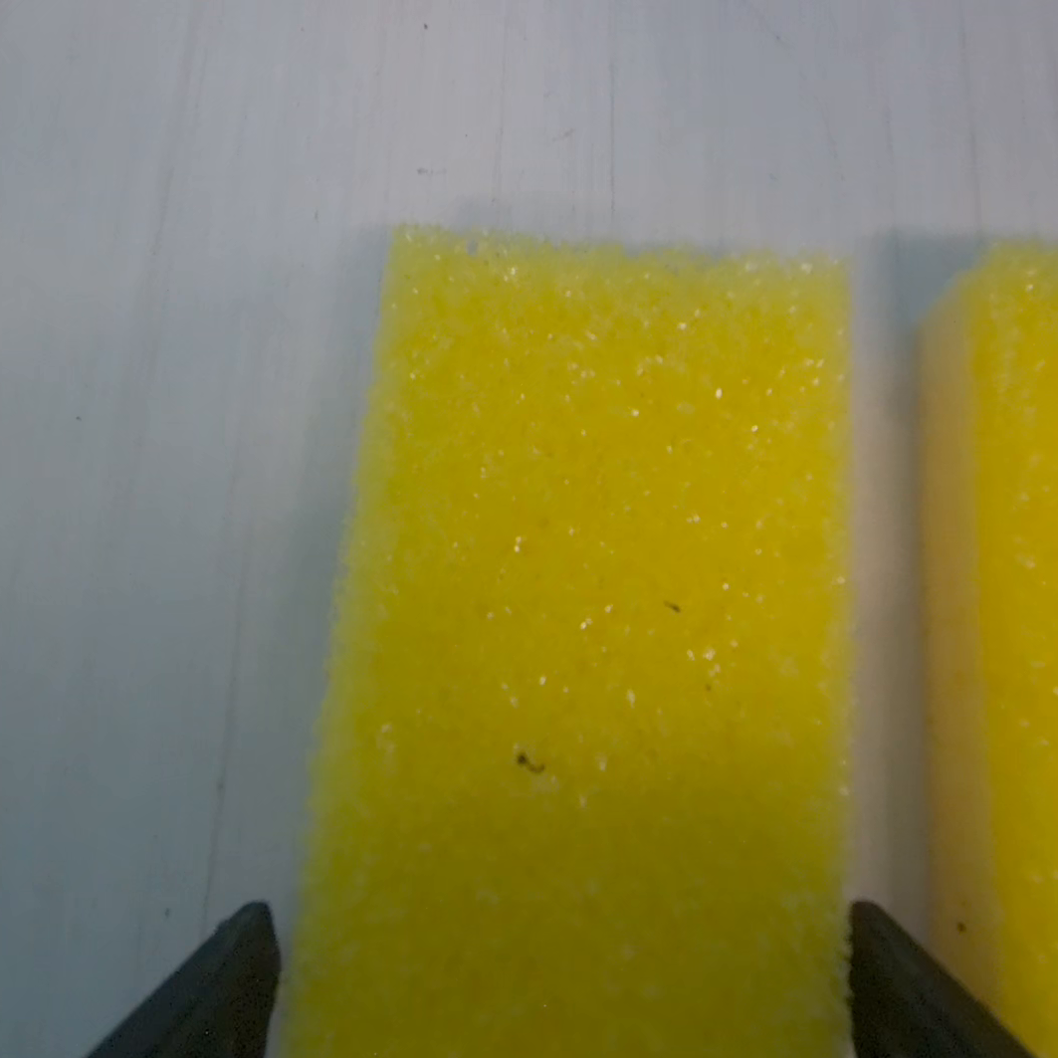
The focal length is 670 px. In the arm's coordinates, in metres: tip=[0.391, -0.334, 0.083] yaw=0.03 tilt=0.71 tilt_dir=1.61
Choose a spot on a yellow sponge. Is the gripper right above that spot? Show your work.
Yellow sponge: pixel (567, 976)
Spot straight below the gripper: (547, 940)
Gap right in the image ≈ 0.003 m
Gap up in the image ≈ 0.001 m
Image right, in the arm's axes = (cos(yaw), sin(yaw)) = (cos(0.03), sin(0.03)) = (1.000, 0.030)
Image up, in the arm's axes = (-sin(yaw), cos(yaw)) = (-0.030, 1.000)
Move = gap right × image right + gap up × image up = 0.003 × (1.000, 0.030) + 0.001 × (-0.030, 1.000) = (0.003, 0.001) m
Target = tip + move = (0.391, -0.334) + (0.003, 0.001) = (0.394, -0.333) m
Length of the move = √(0.003² + 0.001²) = 0.003 m
Lined up (within 0.02 m)? 0.003 < 0.02, so yes
